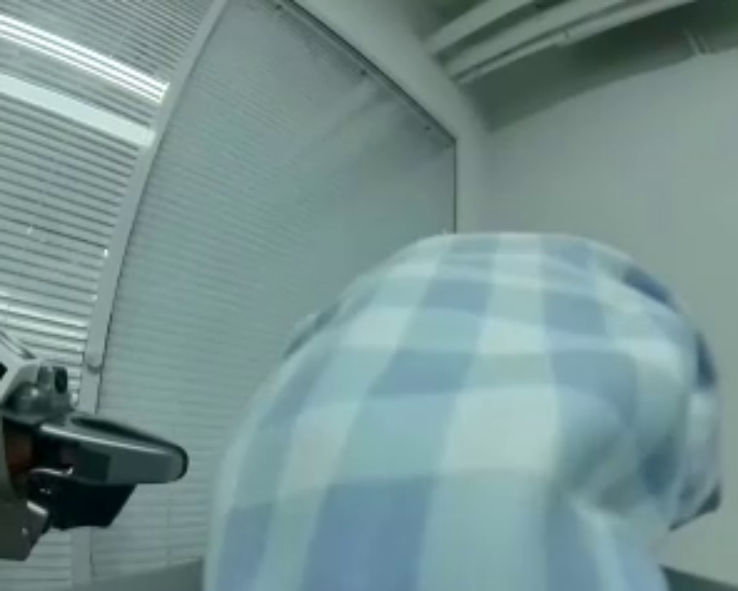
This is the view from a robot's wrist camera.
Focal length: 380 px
[request] How far off is the point at [721, 175] from whoever took this picture, in centimeters? Number only.
[reply] 100.7
[request] What's the distance to the point at [447, 178] from the camera position, in centimeters? Number only.
[reply] 157.0
[request] Which is nearest the camera out of the point at [61, 307] and the point at [517, 168]?
[reply] point at [61, 307]
[request] The point at [86, 337] is how far from the camera, in centimeters? Number only.
[reply] 60.6
